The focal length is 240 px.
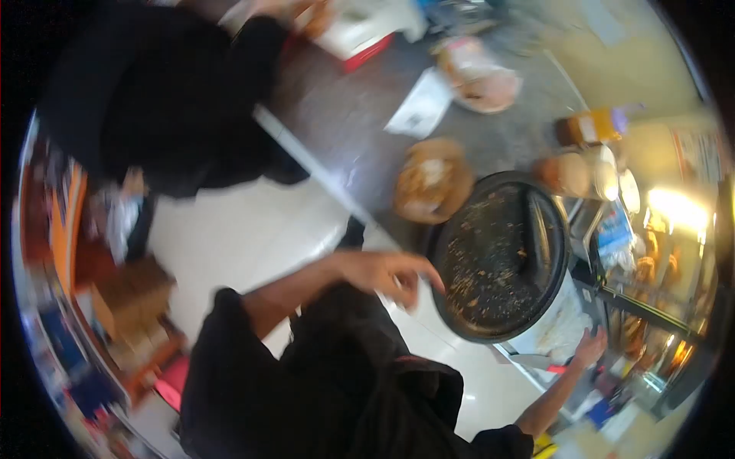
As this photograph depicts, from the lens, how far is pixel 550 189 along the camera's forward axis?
40.5 centimetres

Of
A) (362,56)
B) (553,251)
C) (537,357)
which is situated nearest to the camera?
(362,56)

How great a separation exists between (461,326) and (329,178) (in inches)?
15.88

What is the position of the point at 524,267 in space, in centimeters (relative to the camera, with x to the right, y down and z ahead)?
(34.1, 7.9, 45.4)

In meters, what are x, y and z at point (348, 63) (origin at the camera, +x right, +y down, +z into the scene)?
(-0.055, -0.357, 0.402)

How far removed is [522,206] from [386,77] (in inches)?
15.64

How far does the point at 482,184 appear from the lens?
414 mm

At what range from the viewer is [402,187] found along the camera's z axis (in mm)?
406

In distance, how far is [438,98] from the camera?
41.1cm

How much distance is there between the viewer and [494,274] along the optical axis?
457 millimetres

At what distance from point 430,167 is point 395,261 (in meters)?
0.20

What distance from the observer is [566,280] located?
54.8 cm

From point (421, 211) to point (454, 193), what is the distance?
71mm

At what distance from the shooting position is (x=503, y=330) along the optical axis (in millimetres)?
463

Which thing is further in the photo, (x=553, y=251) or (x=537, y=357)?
(x=537, y=357)

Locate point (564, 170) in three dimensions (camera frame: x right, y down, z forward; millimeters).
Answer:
(398, -130, 360)

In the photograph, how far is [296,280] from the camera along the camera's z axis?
0.29 meters

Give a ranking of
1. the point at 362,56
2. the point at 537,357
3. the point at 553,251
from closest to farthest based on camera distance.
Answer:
the point at 362,56 → the point at 553,251 → the point at 537,357

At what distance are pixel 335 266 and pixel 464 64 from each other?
470 mm

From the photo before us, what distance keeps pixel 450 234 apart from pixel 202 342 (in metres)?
0.44

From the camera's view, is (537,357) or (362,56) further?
(537,357)

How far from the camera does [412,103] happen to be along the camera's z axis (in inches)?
16.09
